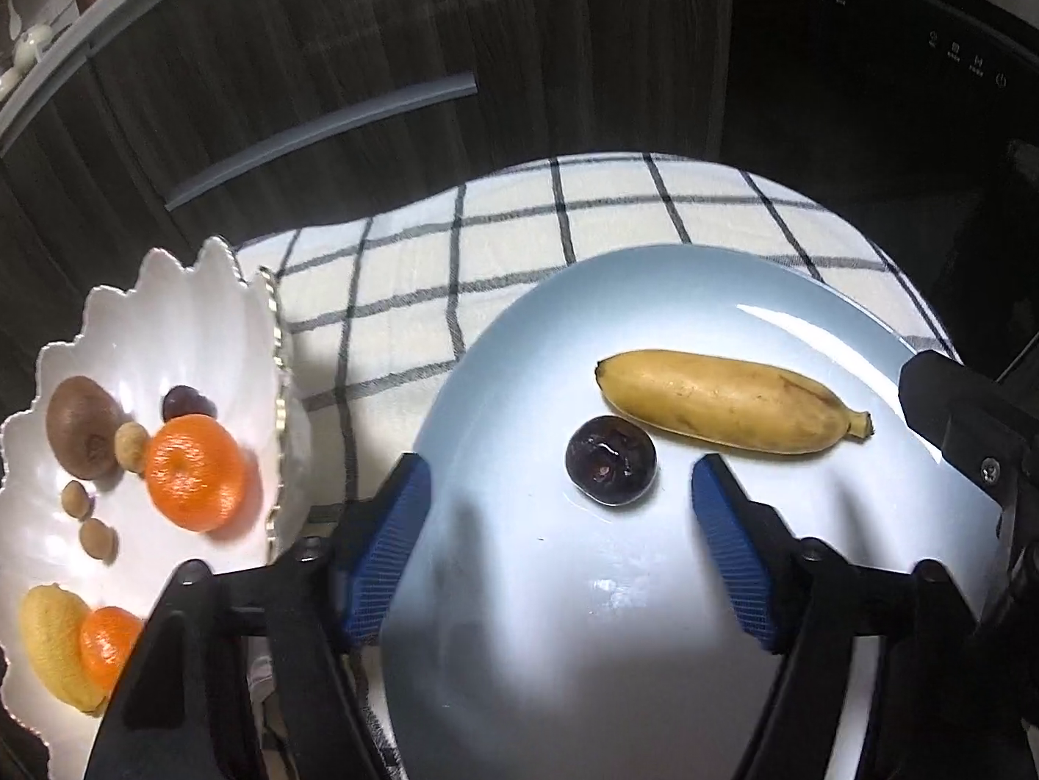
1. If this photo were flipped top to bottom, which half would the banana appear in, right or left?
Right
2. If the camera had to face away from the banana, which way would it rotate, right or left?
Left
